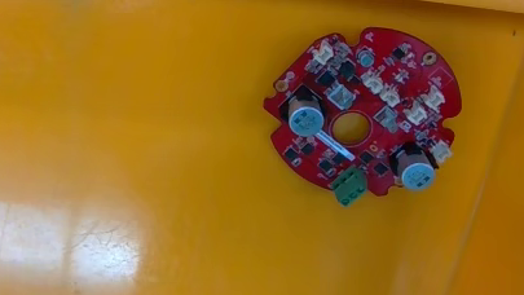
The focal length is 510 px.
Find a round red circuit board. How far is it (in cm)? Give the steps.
Pixel: (366, 114)
Opposite edges: (272, 133), (459, 94)
Apparent size = sqrt((459 - 272)**2 + (133 - 94)**2) = 191 px
Real size ~ 9.1 cm
Depth = focal length * real size / apparent size = 510 * 9.1 / 191 = 24.3 cm
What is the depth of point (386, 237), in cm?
28.3
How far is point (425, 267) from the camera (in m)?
0.290
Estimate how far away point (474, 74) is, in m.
0.253
